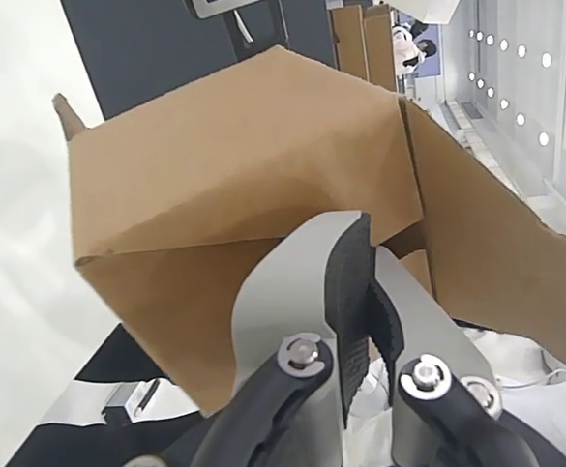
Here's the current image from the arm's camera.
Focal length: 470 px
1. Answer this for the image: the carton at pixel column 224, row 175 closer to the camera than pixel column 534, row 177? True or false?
True
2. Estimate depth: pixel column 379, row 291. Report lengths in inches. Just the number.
4.5
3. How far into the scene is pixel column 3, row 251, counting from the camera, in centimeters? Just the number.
44.9
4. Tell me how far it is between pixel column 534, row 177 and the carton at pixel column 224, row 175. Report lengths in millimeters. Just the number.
7735
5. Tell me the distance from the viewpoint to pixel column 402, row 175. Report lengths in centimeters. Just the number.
14.2
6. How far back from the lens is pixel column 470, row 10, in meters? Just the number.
7.055
